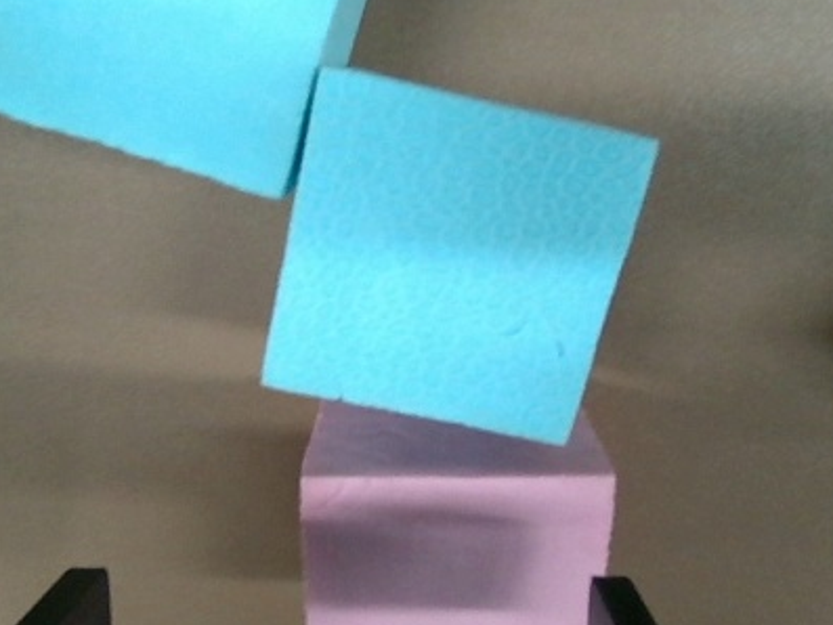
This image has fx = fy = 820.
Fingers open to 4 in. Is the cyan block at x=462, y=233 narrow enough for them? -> yes
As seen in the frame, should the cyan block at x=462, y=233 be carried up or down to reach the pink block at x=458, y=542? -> down
